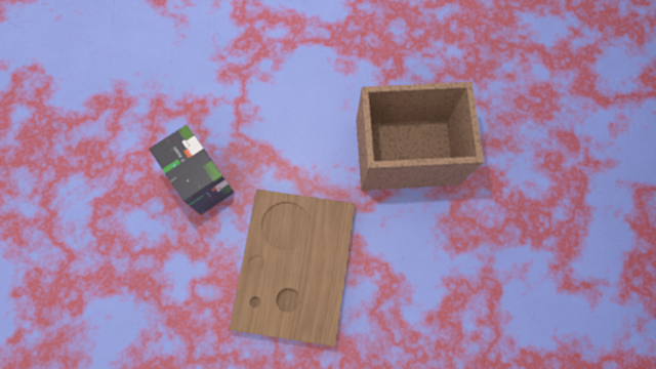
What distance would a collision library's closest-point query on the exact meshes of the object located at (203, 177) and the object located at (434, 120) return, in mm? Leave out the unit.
131
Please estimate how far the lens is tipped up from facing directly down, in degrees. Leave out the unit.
15
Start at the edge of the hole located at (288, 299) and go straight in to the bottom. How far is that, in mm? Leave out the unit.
8
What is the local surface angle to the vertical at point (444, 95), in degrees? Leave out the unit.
0
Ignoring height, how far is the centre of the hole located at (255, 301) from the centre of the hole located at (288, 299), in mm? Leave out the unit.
31
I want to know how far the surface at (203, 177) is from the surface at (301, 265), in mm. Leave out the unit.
126
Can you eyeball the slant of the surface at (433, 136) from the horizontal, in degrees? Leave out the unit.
0
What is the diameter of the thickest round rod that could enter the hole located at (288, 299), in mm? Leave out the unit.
23
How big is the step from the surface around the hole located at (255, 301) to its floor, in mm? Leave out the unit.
5
